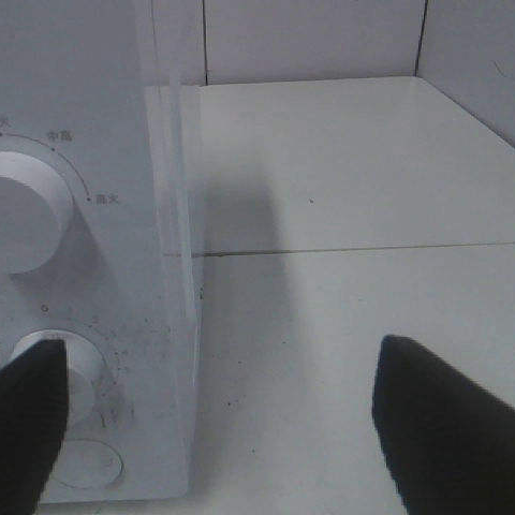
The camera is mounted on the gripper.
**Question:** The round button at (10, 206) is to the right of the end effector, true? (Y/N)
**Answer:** N

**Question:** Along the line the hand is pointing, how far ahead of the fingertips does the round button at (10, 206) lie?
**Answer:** roughly 5.9 centimetres

